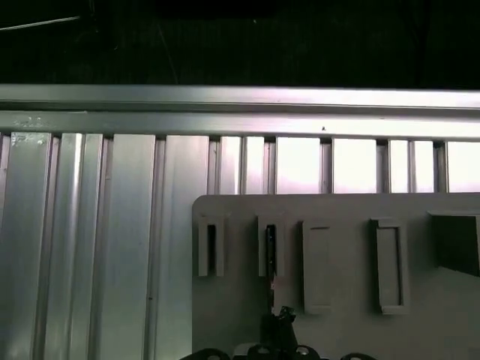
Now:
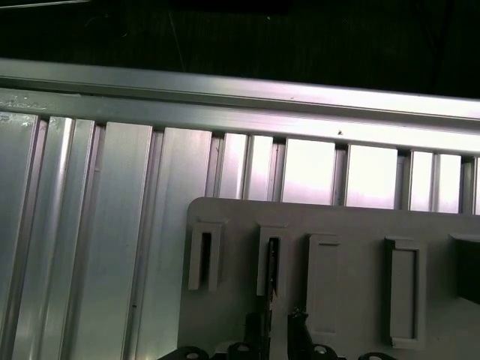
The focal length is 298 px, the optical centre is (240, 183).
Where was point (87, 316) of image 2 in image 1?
[108, 310]
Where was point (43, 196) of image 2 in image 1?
[61, 205]
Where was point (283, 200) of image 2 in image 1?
[277, 193]
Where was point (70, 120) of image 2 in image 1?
[80, 135]
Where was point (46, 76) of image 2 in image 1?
[56, 97]
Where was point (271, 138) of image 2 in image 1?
[262, 138]
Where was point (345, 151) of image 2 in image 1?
[329, 144]
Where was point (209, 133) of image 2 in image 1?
[207, 137]
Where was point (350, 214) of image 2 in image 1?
[338, 200]
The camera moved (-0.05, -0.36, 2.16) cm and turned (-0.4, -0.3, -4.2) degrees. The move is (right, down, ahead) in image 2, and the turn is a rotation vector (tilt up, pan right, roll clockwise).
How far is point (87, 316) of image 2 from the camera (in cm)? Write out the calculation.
In image 1: (108, 310)
Lens distortion: small
With the camera's turn undone = (108, 310) rotated by (0.4, 0.3, 4.2) degrees = (101, 297)
Disparity in y = 297 - 316 = -19 px
Pixels from centre = 297 - 183 = 114 px
Depth = (focal length * move down - pixels from centre * move ahead) / disparity = (298 * (-0.36) - 114 * 2.16) / (-19) = (-107.28 - 246.24) / (-19) = -353.52 / (-19) = 18.6 cm
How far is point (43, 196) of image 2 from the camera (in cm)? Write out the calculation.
In image 1: (61, 205)
Lens distortion: small
With the camera's turn undone = (61, 205) rotated by (0.4, 0.3, 4.2) degrees = (62, 190)
Disparity in x = 62 - 43 = 19 px
Pixels from centre = 62 - 240 = -178 px
Depth = (focal length * move right - pixels from centre * move ahead) / disparity = (298 * (-0.05) - (-178) * 2.16) / 19 = (-14.9 - (-384.48)) / 19 = 369.58 / 19 = 19.5 cm
